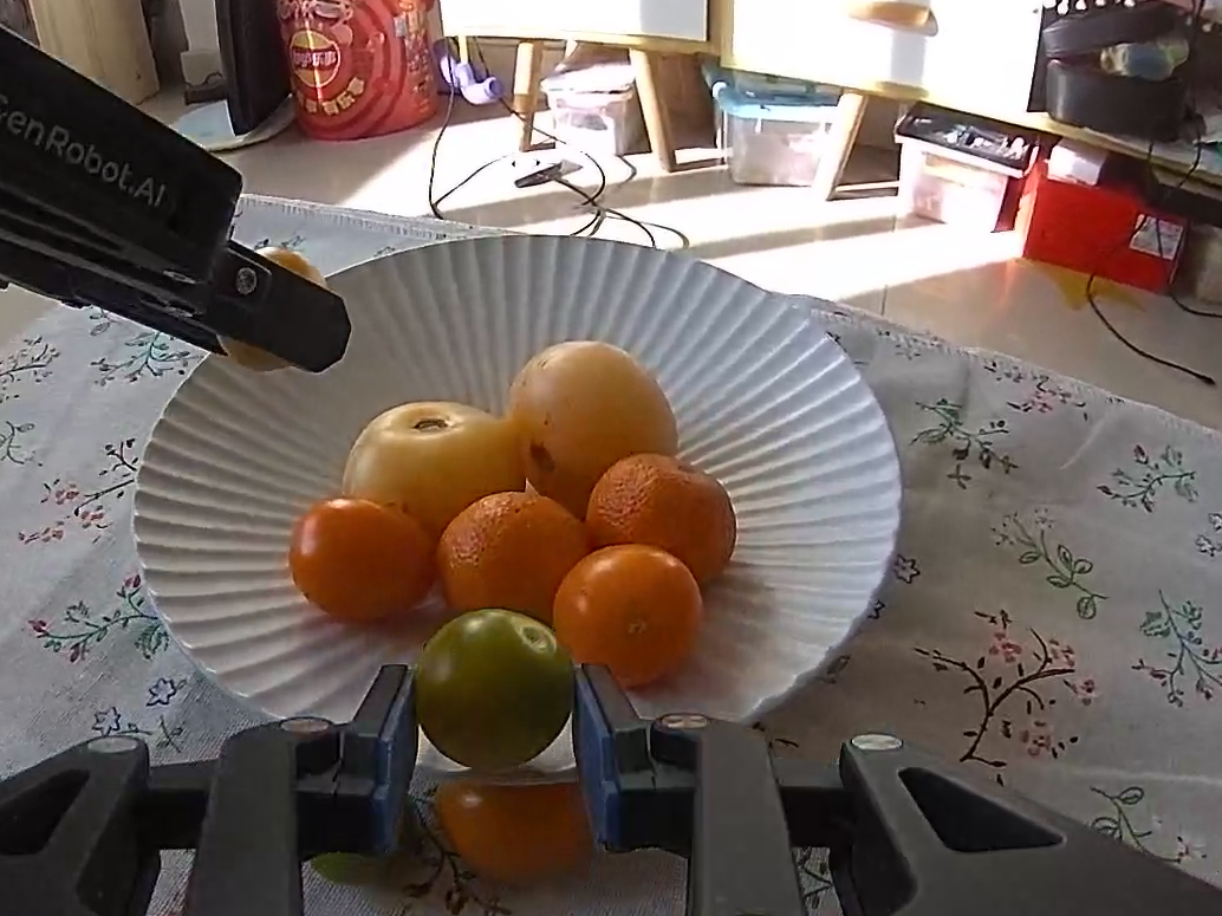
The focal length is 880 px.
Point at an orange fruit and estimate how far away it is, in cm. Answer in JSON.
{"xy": [628, 610], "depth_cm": 17.7}
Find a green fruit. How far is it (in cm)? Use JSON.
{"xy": [489, 674], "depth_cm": 13.5}
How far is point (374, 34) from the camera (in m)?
1.22
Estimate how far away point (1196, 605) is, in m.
0.21
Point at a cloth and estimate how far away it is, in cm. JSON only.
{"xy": [1193, 642], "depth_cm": 20.3}
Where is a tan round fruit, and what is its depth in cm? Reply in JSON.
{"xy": [582, 408], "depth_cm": 23.1}
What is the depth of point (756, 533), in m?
0.23
